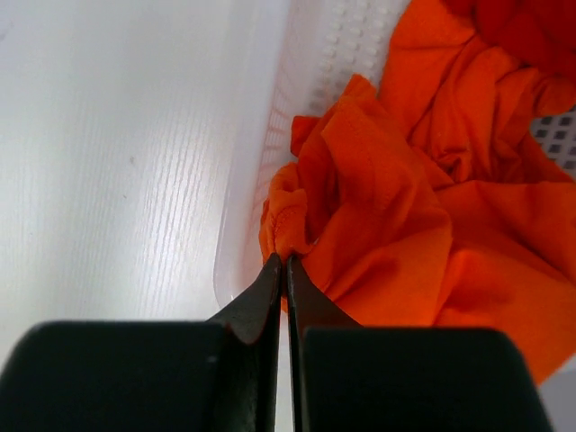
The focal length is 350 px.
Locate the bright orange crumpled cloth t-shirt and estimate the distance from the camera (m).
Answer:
(405, 225), 0.209 m

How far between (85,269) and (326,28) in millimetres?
257

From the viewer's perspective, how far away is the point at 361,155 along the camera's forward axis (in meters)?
0.21

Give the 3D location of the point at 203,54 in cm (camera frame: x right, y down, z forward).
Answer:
(-6.0, -11.4, 24.7)

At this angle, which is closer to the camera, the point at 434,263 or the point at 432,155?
the point at 434,263

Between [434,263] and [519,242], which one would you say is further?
[519,242]

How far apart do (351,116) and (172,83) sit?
13.0 cm

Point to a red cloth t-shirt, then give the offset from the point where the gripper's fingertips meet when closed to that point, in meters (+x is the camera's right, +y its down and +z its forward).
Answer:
[531, 27], offset (0.166, -0.145, 0.086)

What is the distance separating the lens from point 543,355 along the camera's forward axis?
195 mm

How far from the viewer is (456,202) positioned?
0.824 feet

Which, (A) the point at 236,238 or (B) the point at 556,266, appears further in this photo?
(B) the point at 556,266

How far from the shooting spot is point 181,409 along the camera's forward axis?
0.03 meters

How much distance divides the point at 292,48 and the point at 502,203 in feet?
0.60

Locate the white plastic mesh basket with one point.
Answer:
(270, 117)

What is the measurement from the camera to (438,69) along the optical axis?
0.823 feet

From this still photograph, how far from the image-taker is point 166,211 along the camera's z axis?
271 mm

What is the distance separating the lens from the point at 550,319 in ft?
0.65

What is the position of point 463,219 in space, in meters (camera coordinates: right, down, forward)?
(0.121, 0.002, 0.242)

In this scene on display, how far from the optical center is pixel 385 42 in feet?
0.84

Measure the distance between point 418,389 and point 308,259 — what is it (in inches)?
5.83
